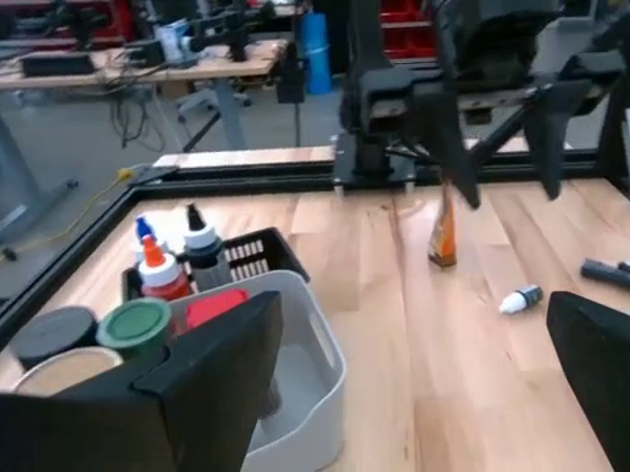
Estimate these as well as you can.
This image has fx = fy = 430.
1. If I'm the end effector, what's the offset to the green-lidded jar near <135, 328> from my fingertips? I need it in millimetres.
162 mm to the left, 85 mm down, 129 mm forward
